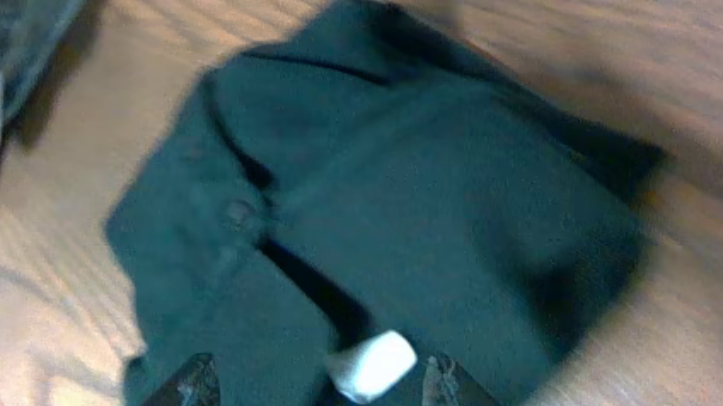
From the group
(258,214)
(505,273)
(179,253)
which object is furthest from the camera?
(179,253)

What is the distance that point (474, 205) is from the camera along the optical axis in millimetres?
155

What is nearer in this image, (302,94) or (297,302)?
(297,302)

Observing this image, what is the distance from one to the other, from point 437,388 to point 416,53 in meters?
0.180

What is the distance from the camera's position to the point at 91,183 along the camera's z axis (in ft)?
1.145

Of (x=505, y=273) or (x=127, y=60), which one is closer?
(x=505, y=273)

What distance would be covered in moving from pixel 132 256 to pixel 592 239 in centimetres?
18.5

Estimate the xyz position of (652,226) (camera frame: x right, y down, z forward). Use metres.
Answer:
(0.106, 0.008, 0.209)

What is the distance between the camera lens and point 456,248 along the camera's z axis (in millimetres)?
155

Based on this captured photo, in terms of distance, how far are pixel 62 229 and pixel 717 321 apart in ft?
1.157

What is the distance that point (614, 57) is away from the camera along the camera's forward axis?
230 mm

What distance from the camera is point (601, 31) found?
23.5 cm

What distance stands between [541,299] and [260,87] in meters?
0.128

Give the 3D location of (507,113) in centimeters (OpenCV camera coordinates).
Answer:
(4.2, -2.6, 16.2)

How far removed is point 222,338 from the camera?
188 millimetres

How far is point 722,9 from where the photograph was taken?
218mm

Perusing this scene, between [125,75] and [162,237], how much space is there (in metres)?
0.186

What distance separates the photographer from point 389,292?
0.548 ft

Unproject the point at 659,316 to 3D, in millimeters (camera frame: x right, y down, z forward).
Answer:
(104, 40, 201)

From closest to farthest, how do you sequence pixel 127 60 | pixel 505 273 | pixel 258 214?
pixel 505 273
pixel 258 214
pixel 127 60

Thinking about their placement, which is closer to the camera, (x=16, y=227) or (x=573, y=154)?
(x=573, y=154)

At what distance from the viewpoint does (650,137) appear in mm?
217

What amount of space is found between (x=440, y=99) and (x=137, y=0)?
0.979 ft
